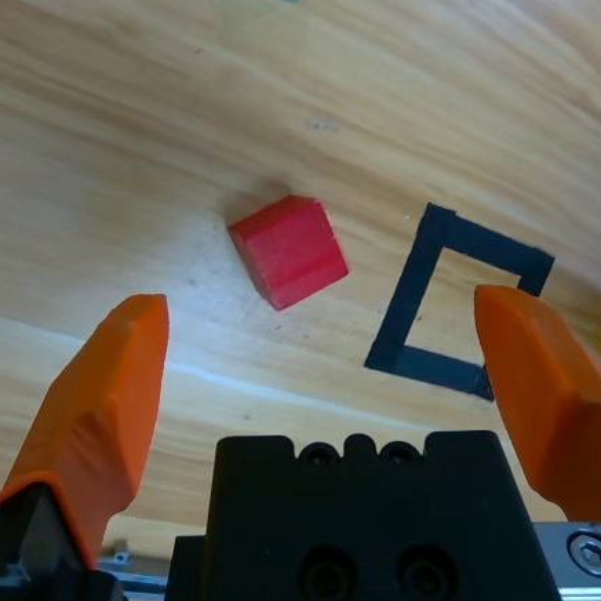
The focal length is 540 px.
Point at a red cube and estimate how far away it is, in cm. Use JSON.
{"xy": [286, 244], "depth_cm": 25.0}
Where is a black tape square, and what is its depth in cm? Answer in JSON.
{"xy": [443, 230], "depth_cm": 31.9}
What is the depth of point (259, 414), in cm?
30.9
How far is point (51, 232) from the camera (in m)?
0.256
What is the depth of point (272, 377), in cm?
30.6
